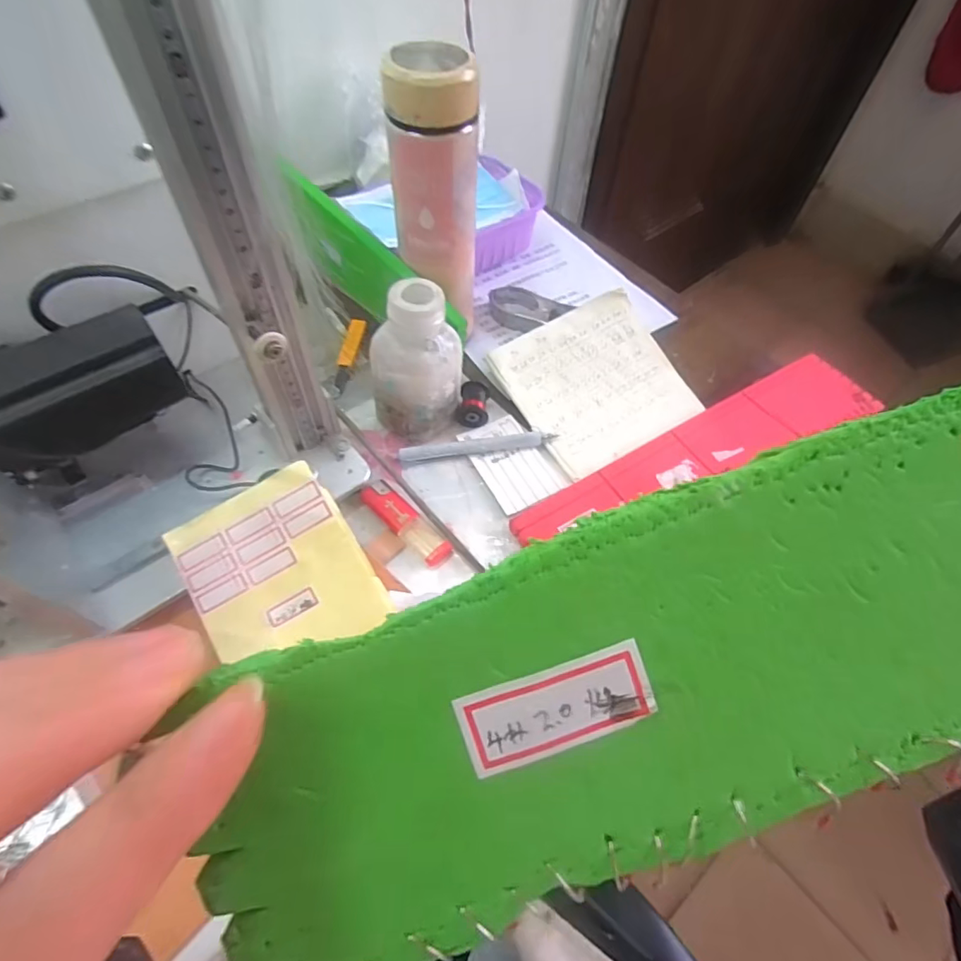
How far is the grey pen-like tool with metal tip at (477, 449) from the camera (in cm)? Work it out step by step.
Edges: (397, 458), (557, 437)
Actual size across the line of sight ≈ 13.3 cm
Apparent size = √((557 - 397)² + (458 - 437)²) = 161 px
Focal length ≈ 550 px
Distance = focal length × actual size / apparent size = 550 × 13.3 / 161 = 45.4 cm
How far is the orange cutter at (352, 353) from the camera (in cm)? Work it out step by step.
Edges: (361, 319), (335, 395)
Actual size across the line of sight ≈ 7.6 cm
Apparent size = √((361 - 335)² + (395 - 319)²) = 80 px
Distance = focal length × actual size / apparent size = 550 × 7.6 / 80 = 52.2 cm
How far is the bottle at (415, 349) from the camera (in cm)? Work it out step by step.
Edges: (414, 276), (414, 441)
Actual size across the line of sight ≈ 13.0 cm
Apparent size = 441 - 276 = 165 px
Distance = focal length × actual size / apparent size = 550 × 13.0 / 165 = 43.3 cm
